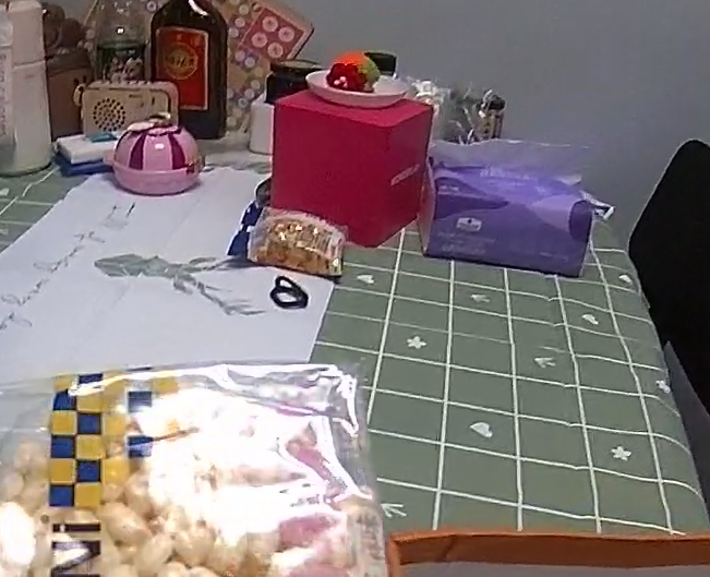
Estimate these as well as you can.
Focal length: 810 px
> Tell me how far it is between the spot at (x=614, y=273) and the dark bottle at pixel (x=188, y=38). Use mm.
565 mm.
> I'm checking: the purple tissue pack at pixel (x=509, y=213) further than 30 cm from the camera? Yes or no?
Yes.
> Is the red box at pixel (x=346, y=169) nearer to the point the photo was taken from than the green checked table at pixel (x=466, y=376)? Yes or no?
No.
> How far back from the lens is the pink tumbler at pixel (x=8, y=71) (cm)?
79.2 cm.
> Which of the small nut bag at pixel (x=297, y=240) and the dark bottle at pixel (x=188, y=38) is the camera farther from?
The dark bottle.
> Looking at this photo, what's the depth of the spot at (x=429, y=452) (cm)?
49.8 cm.
